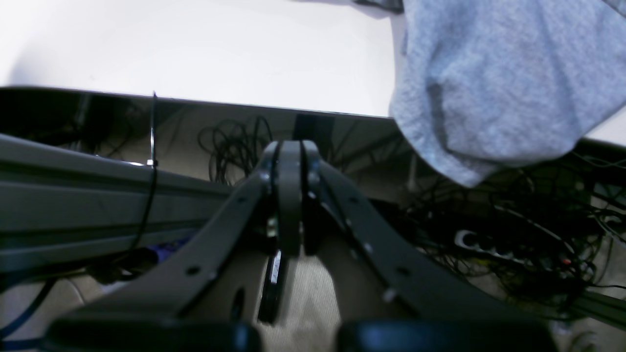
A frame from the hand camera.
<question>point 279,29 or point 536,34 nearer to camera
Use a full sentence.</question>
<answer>For point 279,29 versus point 536,34, closer to the camera is point 536,34.</answer>
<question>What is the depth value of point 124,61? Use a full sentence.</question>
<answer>The range from the camera to point 124,61 is 259 mm.</answer>
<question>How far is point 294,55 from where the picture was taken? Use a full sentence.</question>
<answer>The camera sees point 294,55 at a depth of 236 mm.</answer>
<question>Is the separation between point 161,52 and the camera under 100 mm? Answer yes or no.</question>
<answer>No.</answer>
